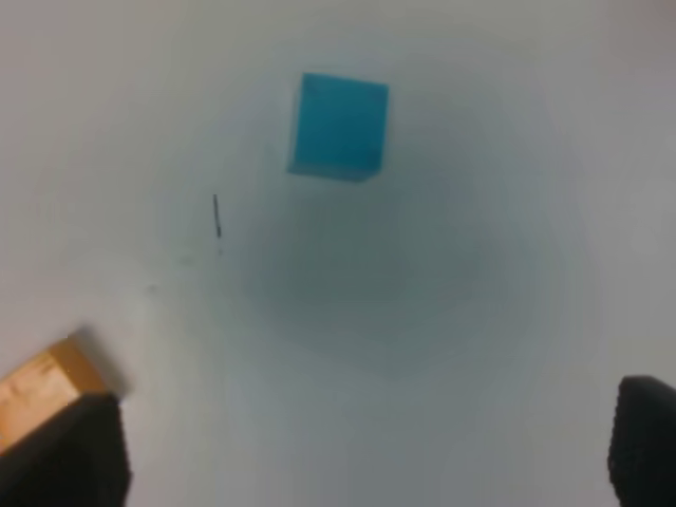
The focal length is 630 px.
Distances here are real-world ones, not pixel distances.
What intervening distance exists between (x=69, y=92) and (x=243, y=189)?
95mm

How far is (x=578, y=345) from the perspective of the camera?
0.342 metres

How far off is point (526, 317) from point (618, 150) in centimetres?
10.7

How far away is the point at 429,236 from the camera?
333 mm

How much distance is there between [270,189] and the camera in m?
0.322

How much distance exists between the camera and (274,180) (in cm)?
32.3

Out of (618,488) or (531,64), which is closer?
(618,488)

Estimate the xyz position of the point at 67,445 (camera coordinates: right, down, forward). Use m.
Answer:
(-0.041, 0.029, 0.098)

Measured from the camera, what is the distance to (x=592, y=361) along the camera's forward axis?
13.50 inches

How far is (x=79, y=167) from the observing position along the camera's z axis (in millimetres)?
309

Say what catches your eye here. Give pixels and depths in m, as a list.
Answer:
- sky-blue cube (338,126): 0.288 m

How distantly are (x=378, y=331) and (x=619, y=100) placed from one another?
186mm

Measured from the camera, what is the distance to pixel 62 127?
310mm

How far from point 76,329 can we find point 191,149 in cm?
10.2

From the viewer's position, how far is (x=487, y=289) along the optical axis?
0.336 m

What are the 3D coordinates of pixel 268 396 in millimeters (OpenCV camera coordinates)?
(-33, 69, 315)

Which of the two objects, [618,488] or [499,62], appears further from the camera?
[499,62]
